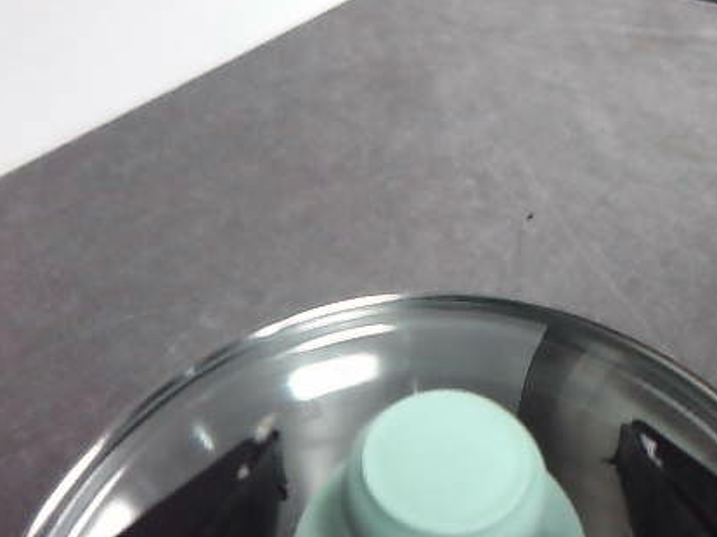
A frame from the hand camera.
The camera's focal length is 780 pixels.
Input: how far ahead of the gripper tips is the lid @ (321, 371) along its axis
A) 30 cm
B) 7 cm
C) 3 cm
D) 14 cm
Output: B) 7 cm
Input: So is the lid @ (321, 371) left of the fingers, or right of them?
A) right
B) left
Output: B) left
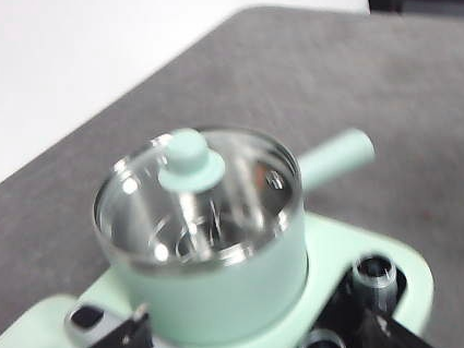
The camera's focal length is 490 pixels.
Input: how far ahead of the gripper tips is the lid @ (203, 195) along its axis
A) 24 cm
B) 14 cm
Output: A) 24 cm
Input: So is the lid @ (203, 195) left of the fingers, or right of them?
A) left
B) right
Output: A) left
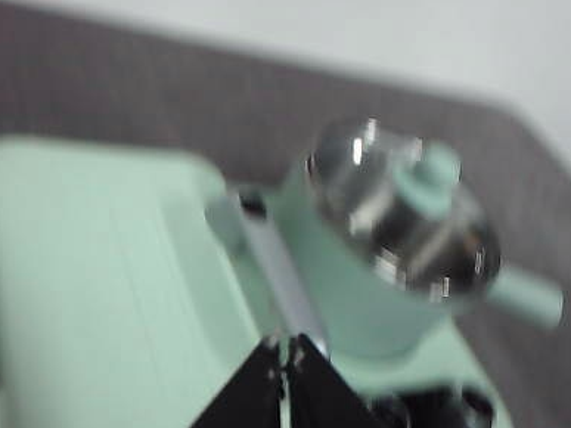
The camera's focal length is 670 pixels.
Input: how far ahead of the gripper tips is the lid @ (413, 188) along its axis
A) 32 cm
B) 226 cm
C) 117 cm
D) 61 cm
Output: A) 32 cm
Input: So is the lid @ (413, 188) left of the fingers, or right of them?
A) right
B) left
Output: A) right
